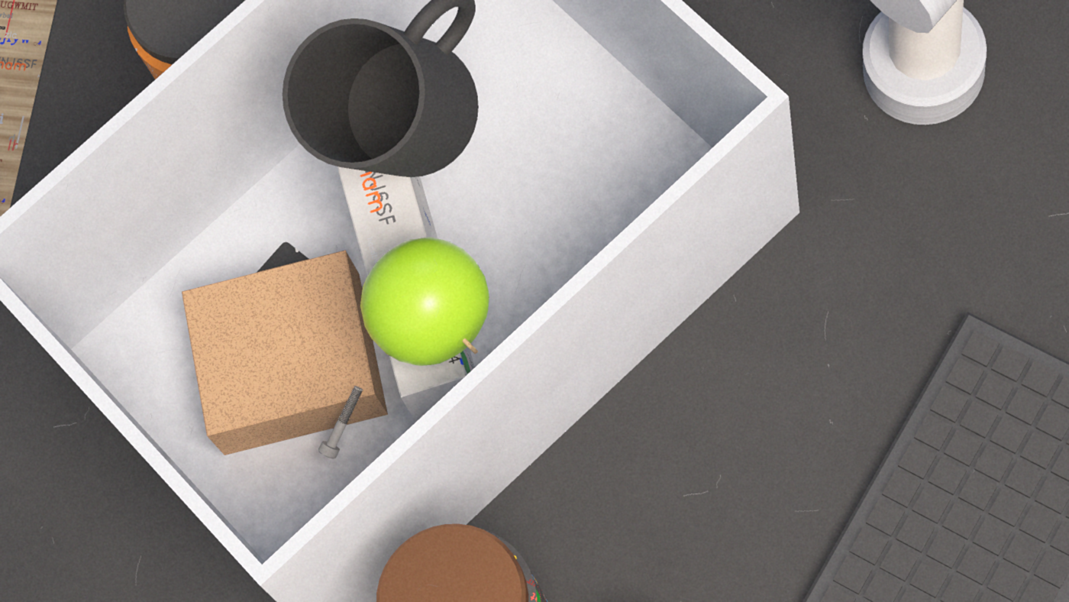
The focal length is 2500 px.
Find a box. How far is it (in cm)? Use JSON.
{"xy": [282, 352], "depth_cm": 146.0}
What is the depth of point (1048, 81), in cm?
150.2
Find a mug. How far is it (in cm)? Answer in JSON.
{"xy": [377, 94], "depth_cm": 143.5}
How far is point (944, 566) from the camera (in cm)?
139.9
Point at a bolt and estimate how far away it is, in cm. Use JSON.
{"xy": [340, 425], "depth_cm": 144.1}
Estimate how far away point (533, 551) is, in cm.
144.8
